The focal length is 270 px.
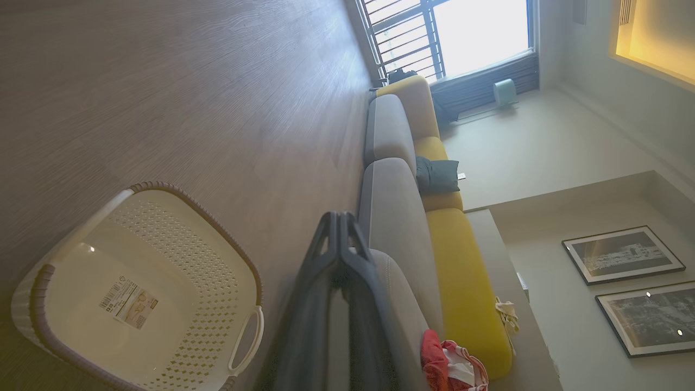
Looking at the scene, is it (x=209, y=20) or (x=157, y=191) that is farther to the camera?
(x=209, y=20)

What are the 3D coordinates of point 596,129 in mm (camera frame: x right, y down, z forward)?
(2370, -546, 2419)

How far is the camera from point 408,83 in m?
2.711

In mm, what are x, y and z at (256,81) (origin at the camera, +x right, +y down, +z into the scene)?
(-315, -376, 942)

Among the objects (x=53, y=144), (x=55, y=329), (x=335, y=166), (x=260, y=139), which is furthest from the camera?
(x=335, y=166)

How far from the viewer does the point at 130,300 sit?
1.356 feet

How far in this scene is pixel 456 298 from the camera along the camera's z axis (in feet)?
4.732

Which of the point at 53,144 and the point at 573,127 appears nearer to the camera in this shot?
the point at 53,144

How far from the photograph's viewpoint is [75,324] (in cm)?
34.0

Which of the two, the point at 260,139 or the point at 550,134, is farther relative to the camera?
the point at 550,134

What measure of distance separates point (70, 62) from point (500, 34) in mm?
3808

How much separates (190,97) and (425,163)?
1.945m

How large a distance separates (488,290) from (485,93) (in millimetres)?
2637

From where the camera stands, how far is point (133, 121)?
507mm

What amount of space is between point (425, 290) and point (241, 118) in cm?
95.2

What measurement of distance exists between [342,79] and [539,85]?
8.592 feet

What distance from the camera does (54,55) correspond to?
0.403m

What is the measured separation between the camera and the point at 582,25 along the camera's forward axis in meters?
2.540

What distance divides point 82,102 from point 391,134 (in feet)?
5.958

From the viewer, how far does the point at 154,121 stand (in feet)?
1.801

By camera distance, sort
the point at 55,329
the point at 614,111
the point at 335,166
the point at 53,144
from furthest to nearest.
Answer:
the point at 614,111
the point at 335,166
the point at 53,144
the point at 55,329

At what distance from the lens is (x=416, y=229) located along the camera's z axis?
4.345 feet

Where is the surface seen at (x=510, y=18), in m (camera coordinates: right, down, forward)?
(1.866, -1.915, 2.930)
